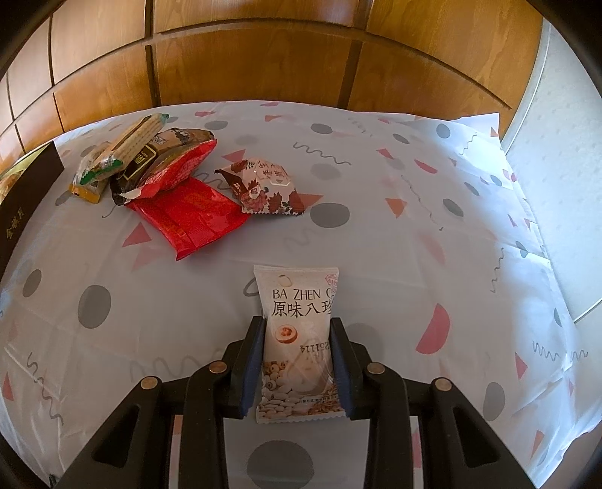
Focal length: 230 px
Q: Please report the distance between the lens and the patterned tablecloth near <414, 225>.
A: approx. 0.185 m
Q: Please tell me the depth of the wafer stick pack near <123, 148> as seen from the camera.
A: approx. 0.137 m
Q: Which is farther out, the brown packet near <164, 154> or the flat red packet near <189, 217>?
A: the brown packet
